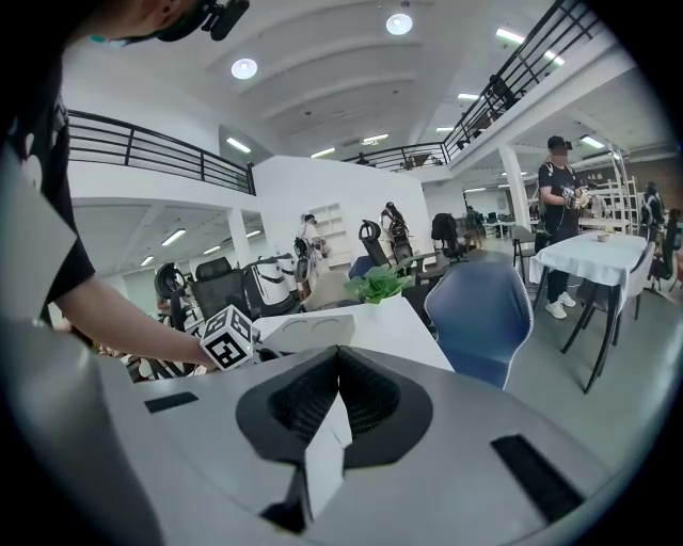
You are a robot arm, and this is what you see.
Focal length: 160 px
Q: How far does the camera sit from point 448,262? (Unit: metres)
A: 3.03 m
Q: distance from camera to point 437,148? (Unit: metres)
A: 3.93 m
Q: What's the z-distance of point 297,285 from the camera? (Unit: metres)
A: 3.37 m
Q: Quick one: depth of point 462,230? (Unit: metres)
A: 4.54 m
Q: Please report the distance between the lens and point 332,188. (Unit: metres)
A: 3.27 m
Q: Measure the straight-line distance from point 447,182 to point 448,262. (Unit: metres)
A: 3.50 m
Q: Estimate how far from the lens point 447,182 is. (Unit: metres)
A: 4.53 m
